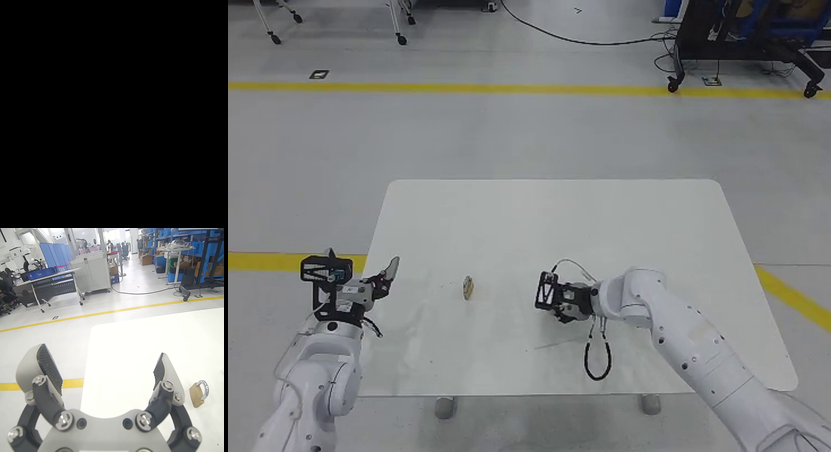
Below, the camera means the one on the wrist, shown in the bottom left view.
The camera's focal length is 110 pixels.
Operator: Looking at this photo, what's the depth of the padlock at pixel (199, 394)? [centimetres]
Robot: Around 23.5 centimetres.
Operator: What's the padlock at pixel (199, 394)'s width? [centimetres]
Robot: Around 4.3 centimetres.
